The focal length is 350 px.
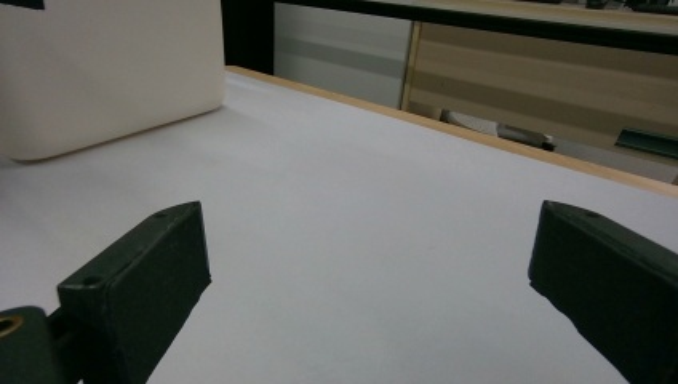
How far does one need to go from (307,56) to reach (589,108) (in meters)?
1.212

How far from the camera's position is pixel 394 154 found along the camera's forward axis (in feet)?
1.239

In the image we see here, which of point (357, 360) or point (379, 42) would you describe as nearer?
point (357, 360)

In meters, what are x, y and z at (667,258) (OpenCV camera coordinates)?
(0.060, 0.012, 0.063)

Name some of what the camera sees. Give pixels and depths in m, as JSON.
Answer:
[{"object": "bin", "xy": [103, 72], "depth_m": 0.322}]

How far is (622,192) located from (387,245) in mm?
259

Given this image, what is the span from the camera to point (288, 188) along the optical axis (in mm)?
306

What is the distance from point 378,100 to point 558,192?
1.347m

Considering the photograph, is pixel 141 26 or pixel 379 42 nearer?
pixel 141 26

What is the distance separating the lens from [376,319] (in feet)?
0.636

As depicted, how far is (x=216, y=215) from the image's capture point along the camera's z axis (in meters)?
0.266

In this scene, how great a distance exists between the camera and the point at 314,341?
7.08 inches

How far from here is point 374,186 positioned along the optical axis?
319 mm

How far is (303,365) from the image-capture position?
0.168 m

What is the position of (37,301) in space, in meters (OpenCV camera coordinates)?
(-0.164, 0.060, 0.188)

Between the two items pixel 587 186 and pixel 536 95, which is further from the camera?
pixel 536 95

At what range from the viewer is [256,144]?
14.85 inches

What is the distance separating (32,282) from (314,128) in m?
0.298
